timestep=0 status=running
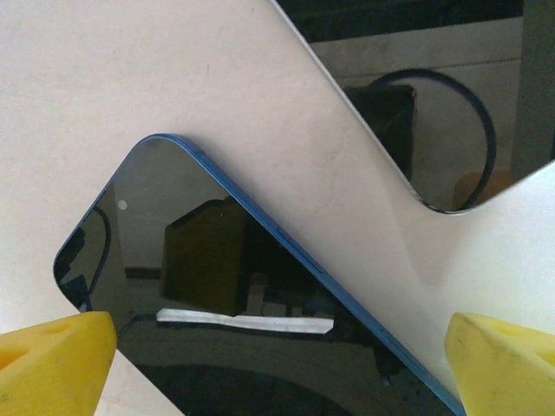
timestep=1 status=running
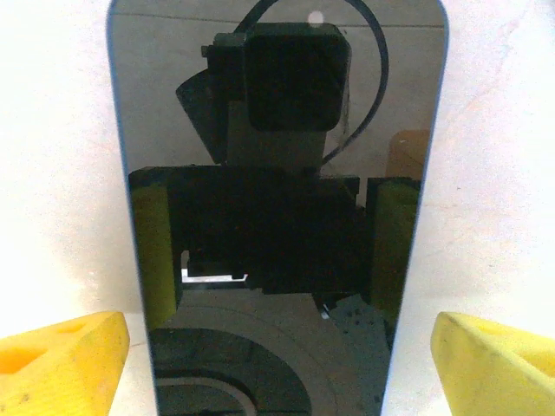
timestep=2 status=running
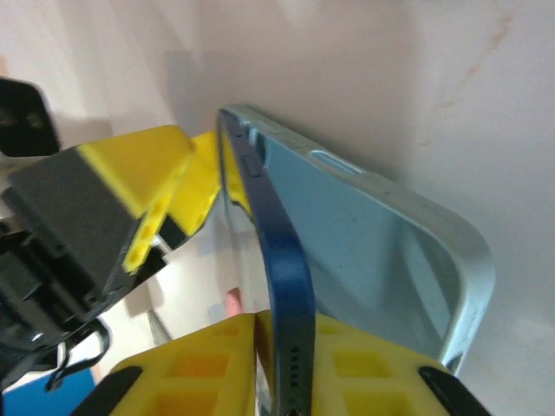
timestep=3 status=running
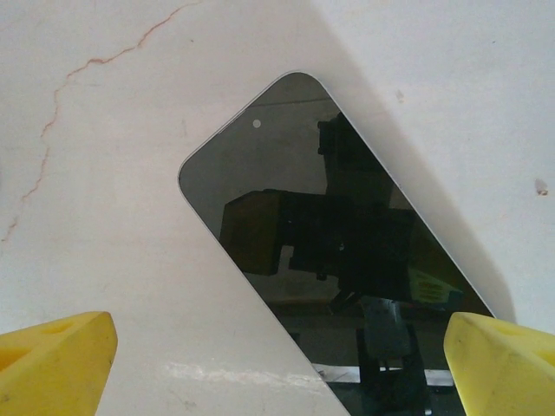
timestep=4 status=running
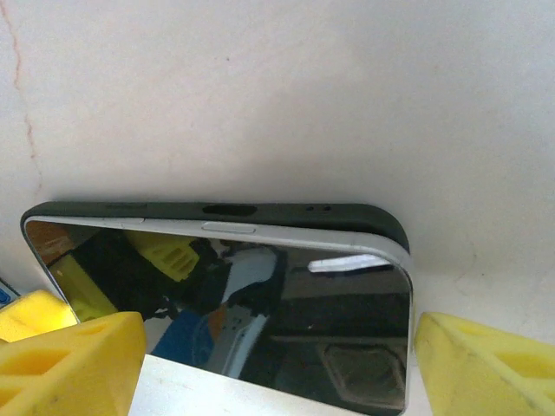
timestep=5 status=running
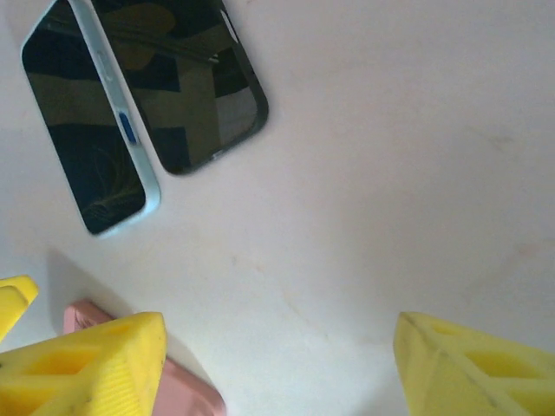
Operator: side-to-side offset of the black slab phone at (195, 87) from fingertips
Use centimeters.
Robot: 4.5 to the left
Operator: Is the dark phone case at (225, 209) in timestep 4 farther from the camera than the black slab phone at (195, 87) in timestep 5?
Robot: No.
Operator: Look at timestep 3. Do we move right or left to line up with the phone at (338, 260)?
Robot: right
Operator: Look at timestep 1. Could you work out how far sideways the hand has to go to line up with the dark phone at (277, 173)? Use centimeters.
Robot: 0.1 to the left
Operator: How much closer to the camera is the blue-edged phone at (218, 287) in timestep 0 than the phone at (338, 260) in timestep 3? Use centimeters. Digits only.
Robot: 2.9
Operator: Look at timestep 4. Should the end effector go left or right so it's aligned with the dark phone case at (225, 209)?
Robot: left
